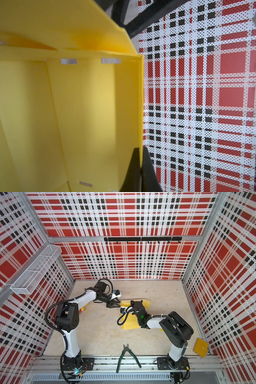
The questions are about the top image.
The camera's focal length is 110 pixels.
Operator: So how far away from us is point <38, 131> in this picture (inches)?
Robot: Somewhere near 5.2 in.
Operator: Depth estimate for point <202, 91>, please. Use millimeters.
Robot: About 402 mm.
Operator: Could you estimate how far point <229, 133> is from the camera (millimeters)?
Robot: About 372 mm from the camera.
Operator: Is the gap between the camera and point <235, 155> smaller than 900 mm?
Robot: yes
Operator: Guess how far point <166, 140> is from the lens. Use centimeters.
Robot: I'd say 49.2 cm.
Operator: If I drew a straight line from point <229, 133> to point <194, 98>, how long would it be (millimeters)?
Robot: It comes to 170 mm.
